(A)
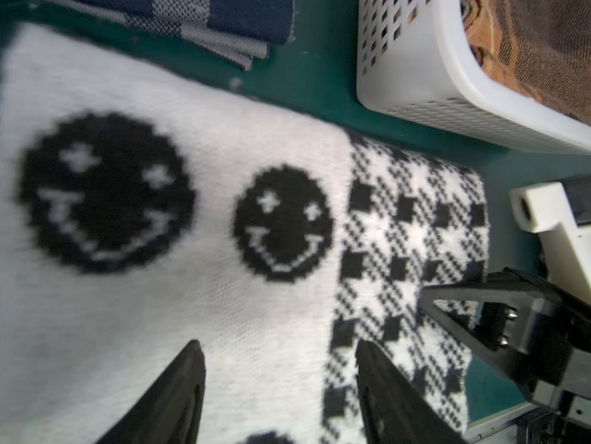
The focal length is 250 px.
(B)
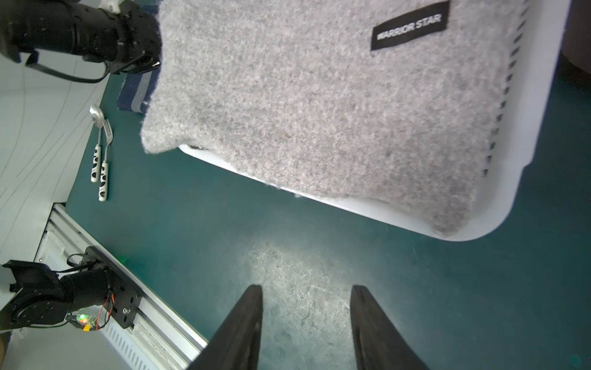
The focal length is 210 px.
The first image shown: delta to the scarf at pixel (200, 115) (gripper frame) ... Left: 0.05 meters; up: 0.07 meters; forward: 0.08 meters
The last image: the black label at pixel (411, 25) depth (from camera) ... 0.14 meters
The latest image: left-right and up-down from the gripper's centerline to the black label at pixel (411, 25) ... Right: 0.07 meters; up: 0.11 meters
